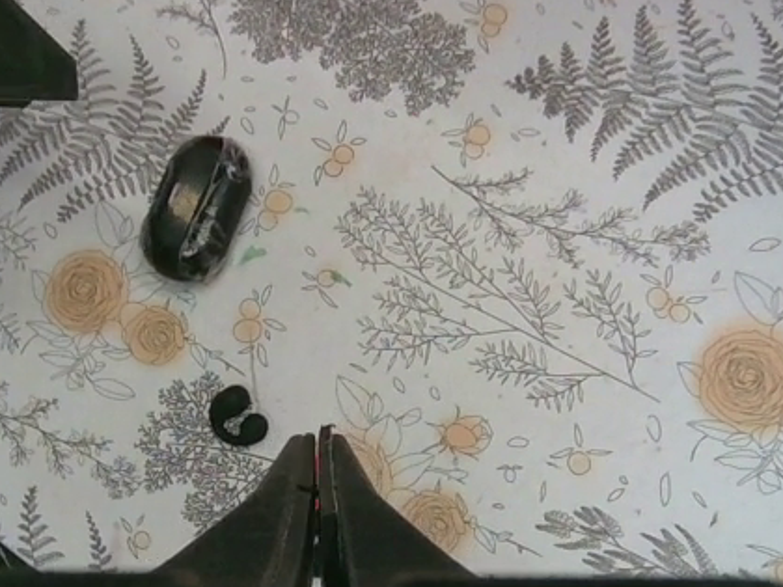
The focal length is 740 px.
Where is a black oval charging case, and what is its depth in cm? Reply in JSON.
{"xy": [204, 191], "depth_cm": 31.3}
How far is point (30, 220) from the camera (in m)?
0.35
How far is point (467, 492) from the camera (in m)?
0.30
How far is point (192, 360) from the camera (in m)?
0.33
